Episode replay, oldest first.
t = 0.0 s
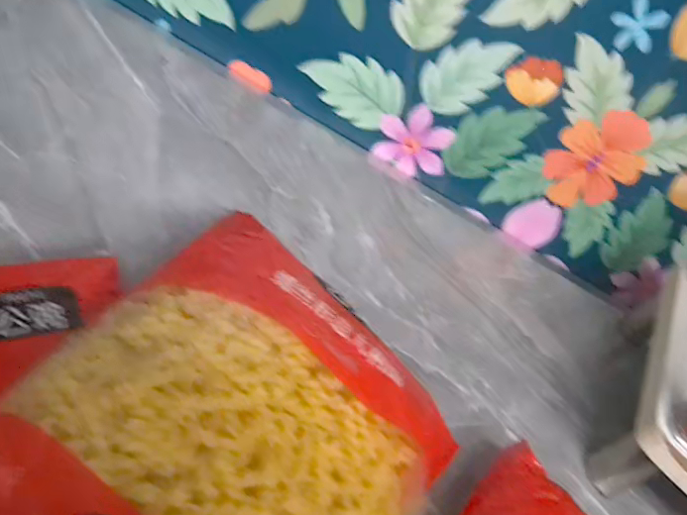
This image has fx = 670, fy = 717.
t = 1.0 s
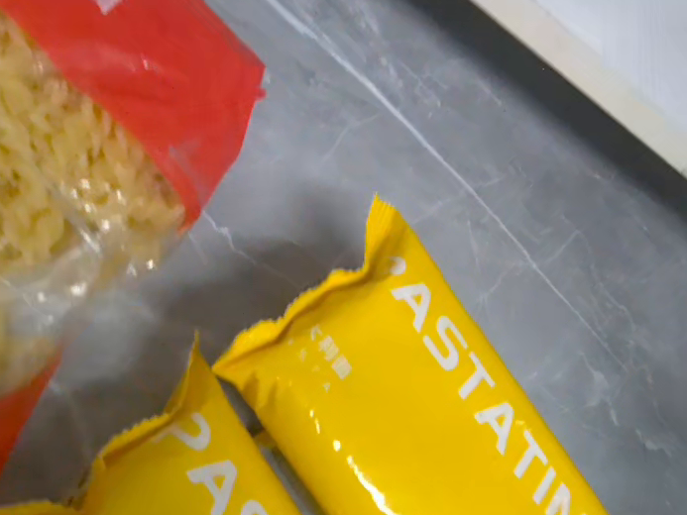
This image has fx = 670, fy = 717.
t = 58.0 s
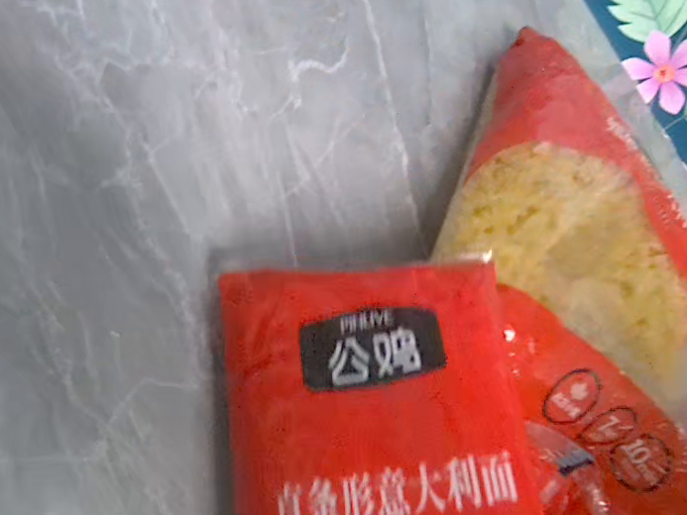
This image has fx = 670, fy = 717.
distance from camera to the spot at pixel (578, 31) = 44.3 cm
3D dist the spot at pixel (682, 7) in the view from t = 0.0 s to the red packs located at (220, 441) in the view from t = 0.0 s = 40.0 cm
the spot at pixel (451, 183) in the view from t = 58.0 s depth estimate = 31.2 cm
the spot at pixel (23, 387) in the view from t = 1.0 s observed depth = 15.4 cm
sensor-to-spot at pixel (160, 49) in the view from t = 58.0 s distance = 22.2 cm
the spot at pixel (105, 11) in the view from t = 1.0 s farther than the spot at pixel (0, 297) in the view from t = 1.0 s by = 3.0 cm
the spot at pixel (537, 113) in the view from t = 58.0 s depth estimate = 29.0 cm
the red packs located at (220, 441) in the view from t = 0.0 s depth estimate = 23.3 cm
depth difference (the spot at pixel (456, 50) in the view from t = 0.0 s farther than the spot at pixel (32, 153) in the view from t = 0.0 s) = 14.0 cm
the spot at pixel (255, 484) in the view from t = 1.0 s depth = 18.2 cm
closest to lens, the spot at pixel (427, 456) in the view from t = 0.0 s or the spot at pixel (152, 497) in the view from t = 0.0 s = the spot at pixel (152, 497) in the view from t = 0.0 s
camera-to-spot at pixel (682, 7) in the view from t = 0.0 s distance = 45.3 cm
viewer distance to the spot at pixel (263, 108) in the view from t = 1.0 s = 27.3 cm
